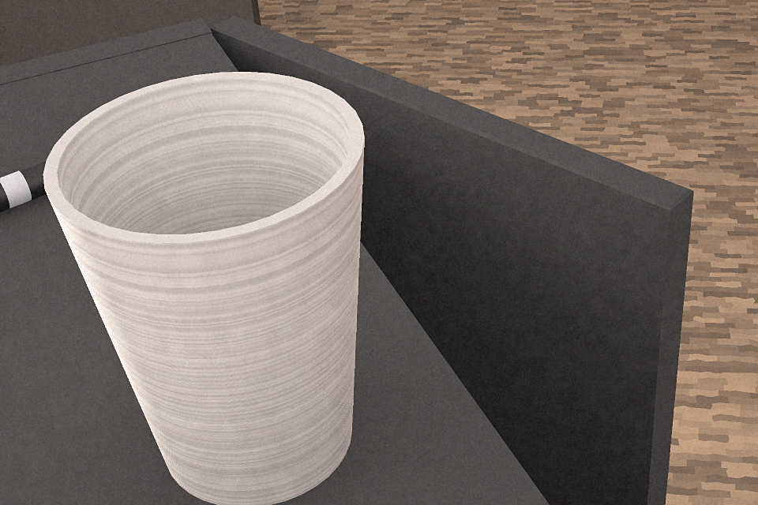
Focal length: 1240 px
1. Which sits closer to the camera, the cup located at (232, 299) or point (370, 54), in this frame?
The cup located at (232, 299).
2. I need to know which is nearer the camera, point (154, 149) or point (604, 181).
It looks like point (154, 149) is nearer.
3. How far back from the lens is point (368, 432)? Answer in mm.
Maybe 325 mm.
